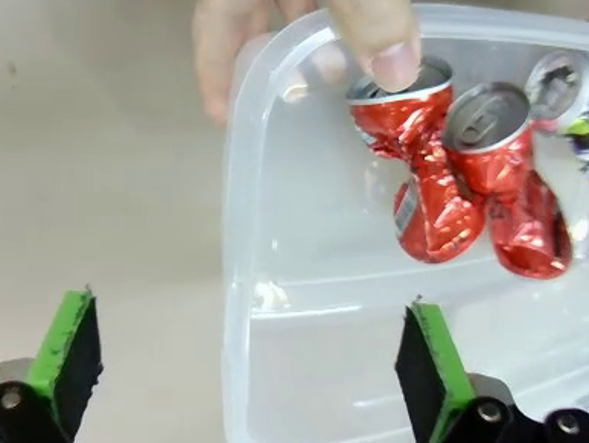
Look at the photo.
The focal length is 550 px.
[request] Please tell me the depth of the spot at (369, 116) as seen from the camera. (in mm) Just the number.
[reply] 240
[request] I need the actual distance from the spot at (486, 162) to the spot at (402, 111), not the on-screen one. (in mm) Just the number.
[reply] 50
[request] Work out how far the spot at (200, 105) is from the camera's viewpoint. (in mm) Just the number.
[reply] 365
[request] How far is the spot at (490, 127) from me, looking through this camera, in mm? Just the number.
[reply] 248
